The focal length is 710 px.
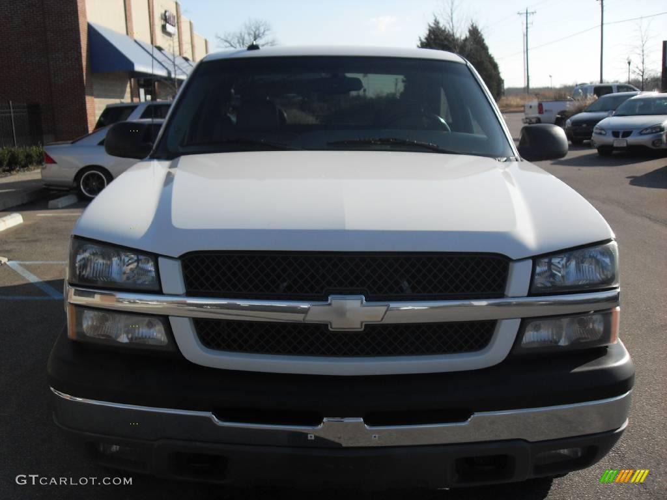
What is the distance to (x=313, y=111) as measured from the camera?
154 inches

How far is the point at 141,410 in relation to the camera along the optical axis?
2.33 metres

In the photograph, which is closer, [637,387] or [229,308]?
[229,308]

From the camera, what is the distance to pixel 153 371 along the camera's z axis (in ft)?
7.83

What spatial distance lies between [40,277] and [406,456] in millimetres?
5611

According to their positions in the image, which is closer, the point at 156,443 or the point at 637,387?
the point at 156,443

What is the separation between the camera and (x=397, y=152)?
352 cm

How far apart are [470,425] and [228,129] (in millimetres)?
2218

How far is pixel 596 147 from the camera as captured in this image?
1948 centimetres

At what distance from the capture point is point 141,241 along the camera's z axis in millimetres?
2449

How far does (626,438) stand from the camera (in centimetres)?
346

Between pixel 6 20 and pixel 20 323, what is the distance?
2185 cm

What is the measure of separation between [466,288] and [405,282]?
0.21 metres

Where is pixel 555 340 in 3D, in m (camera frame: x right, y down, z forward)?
(0.78, 0.32, 2.47)

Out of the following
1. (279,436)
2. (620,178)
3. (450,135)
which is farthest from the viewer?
(620,178)

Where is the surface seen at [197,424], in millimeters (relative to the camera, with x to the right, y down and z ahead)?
(-441, 566, 2293)

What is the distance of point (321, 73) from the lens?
13.2 feet

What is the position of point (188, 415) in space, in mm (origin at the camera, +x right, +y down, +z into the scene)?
(-471, 537, 2295)

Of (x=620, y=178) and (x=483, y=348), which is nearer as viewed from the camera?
(x=483, y=348)

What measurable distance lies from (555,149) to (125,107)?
42.1 ft

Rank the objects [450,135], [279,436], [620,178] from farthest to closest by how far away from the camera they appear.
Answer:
[620,178], [450,135], [279,436]

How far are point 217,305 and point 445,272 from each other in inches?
30.7

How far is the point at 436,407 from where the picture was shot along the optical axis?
2293 millimetres
